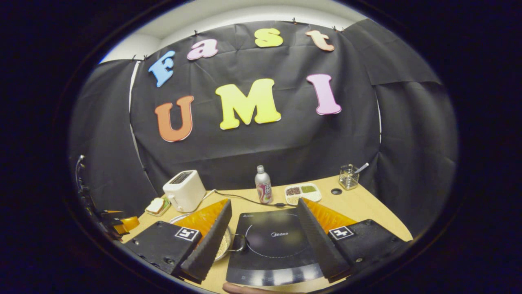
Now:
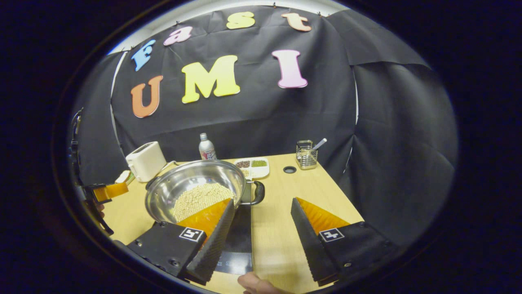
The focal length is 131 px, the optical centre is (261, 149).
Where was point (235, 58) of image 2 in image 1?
[271, 82]
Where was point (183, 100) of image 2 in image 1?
[222, 126]
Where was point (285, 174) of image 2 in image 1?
[334, 196]
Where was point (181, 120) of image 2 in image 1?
[220, 146]
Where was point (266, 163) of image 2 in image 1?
[315, 188]
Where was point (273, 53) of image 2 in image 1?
[307, 77]
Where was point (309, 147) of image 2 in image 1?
[350, 170]
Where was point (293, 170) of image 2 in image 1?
[339, 191]
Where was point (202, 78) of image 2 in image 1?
[240, 102]
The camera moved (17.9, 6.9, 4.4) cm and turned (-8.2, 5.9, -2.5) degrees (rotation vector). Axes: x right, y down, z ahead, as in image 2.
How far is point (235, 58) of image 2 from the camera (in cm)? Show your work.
Match in image 1: (271, 82)
Lens distortion: too large to triangulate
Estimated depth ~ 62.0 cm
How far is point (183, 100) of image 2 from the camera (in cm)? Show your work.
Match in image 1: (222, 126)
Lens distortion: too large to triangulate
Estimated depth ~ 66.3 cm
